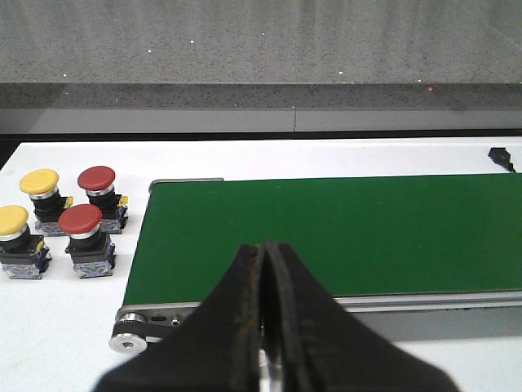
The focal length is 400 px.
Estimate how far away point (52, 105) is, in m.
0.578
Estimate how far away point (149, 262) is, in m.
0.351
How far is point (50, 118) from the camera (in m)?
0.594
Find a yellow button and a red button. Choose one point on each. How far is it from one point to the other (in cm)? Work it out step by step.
Yellow button: pixel (41, 181), depth ≈ 42.1 cm
Red button: pixel (78, 220), depth ≈ 37.7 cm
Offset in the image plane ≈ 6.9 cm
Depth offset = 42.1 - 37.7 = 4.4 cm
Total distance = √(offset in the image plane² + depth offset²) = √(6.9² + 4.4²) = 8.2 cm
